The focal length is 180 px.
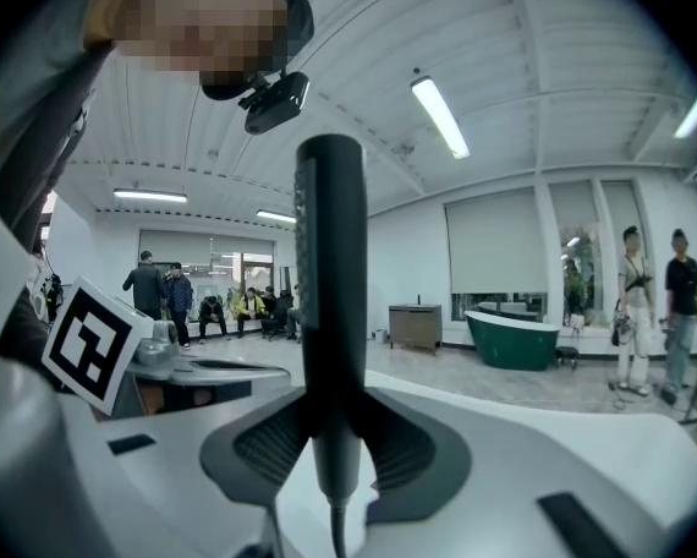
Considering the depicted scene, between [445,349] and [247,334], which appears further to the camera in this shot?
[247,334]

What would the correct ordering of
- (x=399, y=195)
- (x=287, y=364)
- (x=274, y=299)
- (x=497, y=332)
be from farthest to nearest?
1. (x=274, y=299)
2. (x=399, y=195)
3. (x=287, y=364)
4. (x=497, y=332)

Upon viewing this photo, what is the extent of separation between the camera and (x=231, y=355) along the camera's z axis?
2532mm

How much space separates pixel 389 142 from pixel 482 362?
313.0cm

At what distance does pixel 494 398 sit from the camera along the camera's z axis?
4.197ft

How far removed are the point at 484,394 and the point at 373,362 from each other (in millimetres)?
1457

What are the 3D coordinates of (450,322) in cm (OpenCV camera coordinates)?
(175.1, 71.8, 287.1)

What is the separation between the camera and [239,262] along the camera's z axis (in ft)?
13.963

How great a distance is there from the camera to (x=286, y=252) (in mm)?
5026

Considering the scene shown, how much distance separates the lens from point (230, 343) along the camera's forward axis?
3.237 meters

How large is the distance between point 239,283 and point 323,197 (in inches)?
196.40

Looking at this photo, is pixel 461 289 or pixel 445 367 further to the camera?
pixel 461 289

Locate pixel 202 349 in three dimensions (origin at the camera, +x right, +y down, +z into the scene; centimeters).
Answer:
(-269.8, 126.2, 267.4)

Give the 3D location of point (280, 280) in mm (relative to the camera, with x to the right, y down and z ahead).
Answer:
(-1870, 37, 4870)

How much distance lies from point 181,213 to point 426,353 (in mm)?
5513

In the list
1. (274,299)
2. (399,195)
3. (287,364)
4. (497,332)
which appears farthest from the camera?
(274,299)

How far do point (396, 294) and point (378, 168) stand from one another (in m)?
2.257

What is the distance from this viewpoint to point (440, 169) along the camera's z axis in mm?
2527

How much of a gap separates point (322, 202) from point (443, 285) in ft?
11.010

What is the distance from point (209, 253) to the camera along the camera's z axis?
3.749 meters

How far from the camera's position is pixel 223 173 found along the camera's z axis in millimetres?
2219

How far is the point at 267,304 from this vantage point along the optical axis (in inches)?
165.62

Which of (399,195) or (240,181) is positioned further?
(399,195)
